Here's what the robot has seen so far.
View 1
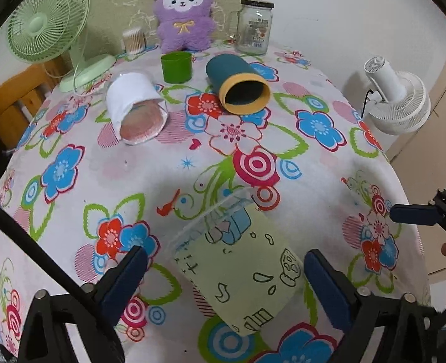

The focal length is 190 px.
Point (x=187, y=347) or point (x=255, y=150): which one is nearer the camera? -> Point (x=187, y=347).
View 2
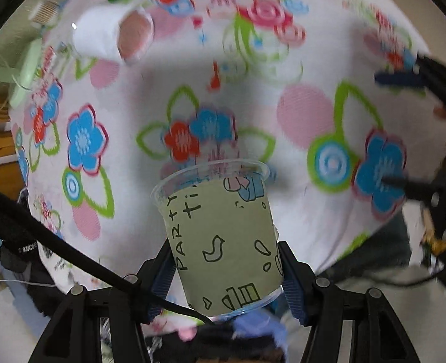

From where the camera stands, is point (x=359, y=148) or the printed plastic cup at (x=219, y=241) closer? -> The printed plastic cup at (x=219, y=241).
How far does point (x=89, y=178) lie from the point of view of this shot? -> 19.9 centimetres.
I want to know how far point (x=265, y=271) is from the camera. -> 8.0 centimetres.
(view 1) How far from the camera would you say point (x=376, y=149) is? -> 23.4 centimetres.
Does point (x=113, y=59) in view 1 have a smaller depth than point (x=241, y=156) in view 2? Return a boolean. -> False
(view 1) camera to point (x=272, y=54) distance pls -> 39.2 centimetres.
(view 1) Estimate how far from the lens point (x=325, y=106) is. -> 27.9 centimetres.
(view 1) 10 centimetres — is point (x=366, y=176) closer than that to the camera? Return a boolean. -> False
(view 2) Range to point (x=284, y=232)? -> 17.3 centimetres.
